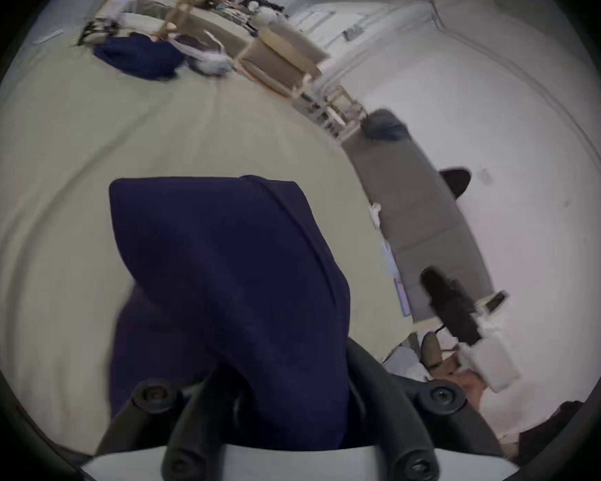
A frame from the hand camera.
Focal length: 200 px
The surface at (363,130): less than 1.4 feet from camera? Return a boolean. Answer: false
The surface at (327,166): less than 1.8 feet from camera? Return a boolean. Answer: false
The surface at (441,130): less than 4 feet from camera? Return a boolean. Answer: false
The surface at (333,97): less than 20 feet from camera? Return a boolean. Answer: true
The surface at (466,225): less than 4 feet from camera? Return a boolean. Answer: true
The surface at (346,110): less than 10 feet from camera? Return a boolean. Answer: true
